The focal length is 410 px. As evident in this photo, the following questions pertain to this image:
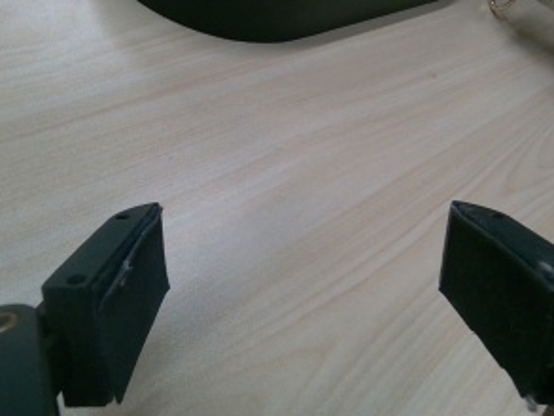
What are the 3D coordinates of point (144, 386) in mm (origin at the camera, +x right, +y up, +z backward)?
(-39, -52, -119)

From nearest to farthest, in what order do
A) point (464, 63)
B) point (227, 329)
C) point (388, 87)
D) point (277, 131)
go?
point (227, 329)
point (277, 131)
point (388, 87)
point (464, 63)

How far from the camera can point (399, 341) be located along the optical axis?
155 mm

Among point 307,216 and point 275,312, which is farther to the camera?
point 307,216

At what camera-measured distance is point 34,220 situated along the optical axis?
0.13 metres

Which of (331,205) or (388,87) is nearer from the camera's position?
(331,205)

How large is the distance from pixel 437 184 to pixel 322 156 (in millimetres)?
62

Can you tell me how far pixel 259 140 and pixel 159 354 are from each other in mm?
96

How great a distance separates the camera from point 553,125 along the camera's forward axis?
0.879 ft

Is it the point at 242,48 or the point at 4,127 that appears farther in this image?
the point at 242,48

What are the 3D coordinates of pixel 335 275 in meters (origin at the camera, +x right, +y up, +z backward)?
(0.022, -0.026, -0.159)

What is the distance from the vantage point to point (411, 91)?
23.3 cm

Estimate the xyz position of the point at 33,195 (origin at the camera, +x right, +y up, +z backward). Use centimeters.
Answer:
(-8.1, 0.4, -13.3)

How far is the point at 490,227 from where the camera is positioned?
0.08 m

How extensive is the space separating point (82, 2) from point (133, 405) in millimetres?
169

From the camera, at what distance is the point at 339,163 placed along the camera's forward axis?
0.19 metres

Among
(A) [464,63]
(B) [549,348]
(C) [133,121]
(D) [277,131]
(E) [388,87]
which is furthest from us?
(A) [464,63]

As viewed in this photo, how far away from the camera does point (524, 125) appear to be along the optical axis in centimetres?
25.6

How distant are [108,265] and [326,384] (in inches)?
3.70

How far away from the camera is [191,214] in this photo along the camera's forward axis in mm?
150

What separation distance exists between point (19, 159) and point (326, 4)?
0.528 ft

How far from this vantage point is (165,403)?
0.389 feet

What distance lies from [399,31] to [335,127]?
0.11 meters
